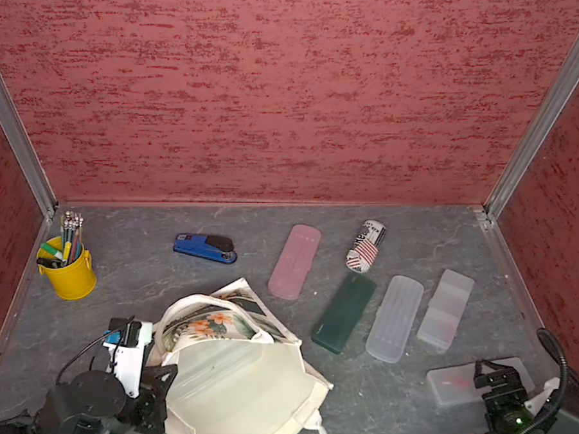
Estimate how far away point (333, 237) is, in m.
1.171
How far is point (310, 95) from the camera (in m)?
1.009
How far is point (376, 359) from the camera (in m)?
0.961
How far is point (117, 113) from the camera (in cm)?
104.5
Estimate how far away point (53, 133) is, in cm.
109.6
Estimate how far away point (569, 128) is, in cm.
99.1
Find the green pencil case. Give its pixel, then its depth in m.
(346, 311), 1.033 m
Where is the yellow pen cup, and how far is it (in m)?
(63, 257), 0.986 m
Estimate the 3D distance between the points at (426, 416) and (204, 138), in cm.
75.8
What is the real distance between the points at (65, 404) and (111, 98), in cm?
75.8
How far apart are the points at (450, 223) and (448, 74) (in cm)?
38.9
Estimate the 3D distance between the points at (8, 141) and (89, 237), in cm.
28.4
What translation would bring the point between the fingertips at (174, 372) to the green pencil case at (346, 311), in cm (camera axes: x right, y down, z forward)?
32.0, -3.9, 36.7
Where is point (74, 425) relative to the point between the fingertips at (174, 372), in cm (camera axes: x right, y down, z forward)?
-6.0, -0.6, -21.8
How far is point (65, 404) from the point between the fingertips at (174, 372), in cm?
23.6
